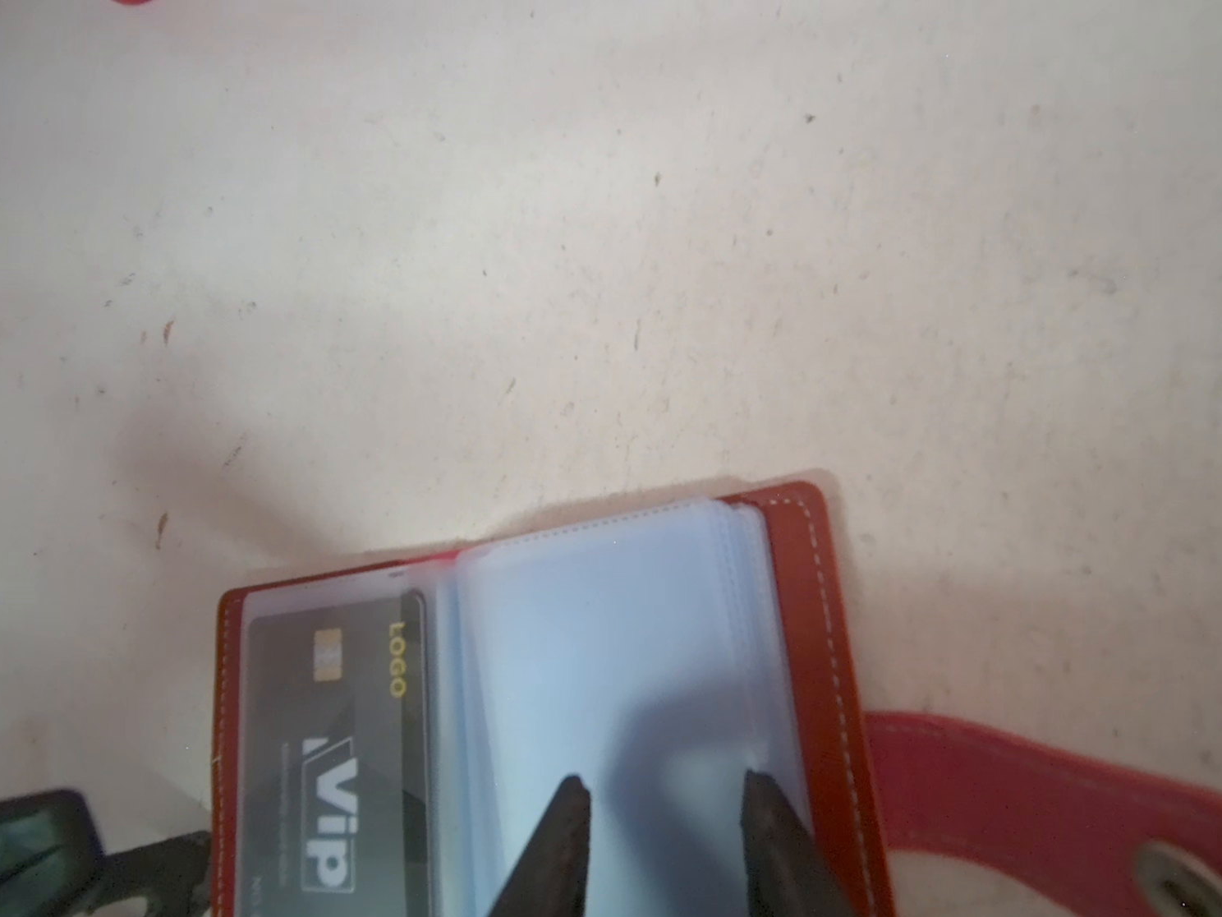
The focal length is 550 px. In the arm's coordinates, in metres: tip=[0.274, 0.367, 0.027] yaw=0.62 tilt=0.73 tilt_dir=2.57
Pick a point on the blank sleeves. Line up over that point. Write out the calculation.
Blank sleeves: at (610, 648)
Going straight down, the gripper lands at: (683, 791)
Gap right in the picture ≈ -0.015 m
Gap up in the picture ≈ 0.023 m
Picture right, in the arm's axes = (cos(yaw), sin(yaw)) = (cos(0.62), sin(0.62)) = (0.814, 0.581)
Picture up, in the arm's axes = (-sin(yaw), cos(yaw)) = (-0.581, 0.814)
Move = gap right * picture right + gap up * picture up = -0.015 * (0.814, 0.581) + 0.023 * (-0.581, 0.814) = (-0.026, 0.010) m
New position = tip + move = (0.274, 0.367) + (-0.026, 0.010) = (0.248, 0.377) m
Length of the move = sqrt((-0.026)^2 + 0.010^2) = 0.028 m
Already lined up (within 0.02 m)? 0.028 >= 0.02, so no
